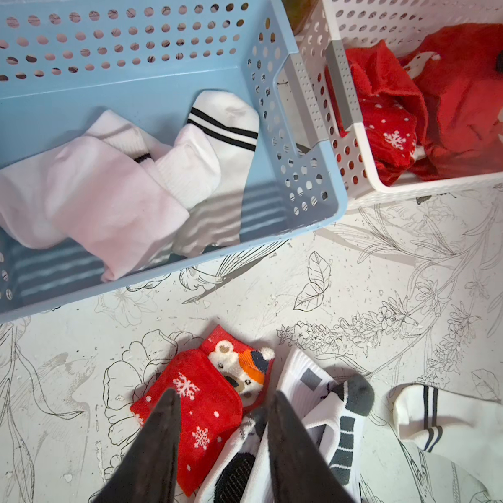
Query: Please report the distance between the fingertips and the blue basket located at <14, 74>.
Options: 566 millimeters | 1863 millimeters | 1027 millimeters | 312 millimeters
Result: 312 millimeters
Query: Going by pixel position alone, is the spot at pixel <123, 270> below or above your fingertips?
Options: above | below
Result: above
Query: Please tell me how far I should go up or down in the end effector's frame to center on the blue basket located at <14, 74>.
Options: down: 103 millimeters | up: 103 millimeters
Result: up: 103 millimeters
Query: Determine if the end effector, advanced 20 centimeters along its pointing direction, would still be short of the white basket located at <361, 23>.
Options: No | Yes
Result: Yes
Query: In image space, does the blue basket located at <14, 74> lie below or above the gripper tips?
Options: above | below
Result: above
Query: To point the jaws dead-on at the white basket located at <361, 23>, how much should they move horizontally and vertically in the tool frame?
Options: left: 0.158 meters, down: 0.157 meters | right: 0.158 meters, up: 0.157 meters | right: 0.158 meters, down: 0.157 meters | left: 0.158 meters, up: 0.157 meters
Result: right: 0.158 meters, up: 0.157 meters
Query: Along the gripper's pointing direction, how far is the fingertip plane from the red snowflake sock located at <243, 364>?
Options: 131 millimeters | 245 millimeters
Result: 131 millimeters
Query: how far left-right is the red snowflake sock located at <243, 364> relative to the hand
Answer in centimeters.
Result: Right: 1.7 centimeters.
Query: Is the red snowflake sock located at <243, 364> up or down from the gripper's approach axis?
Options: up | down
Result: down
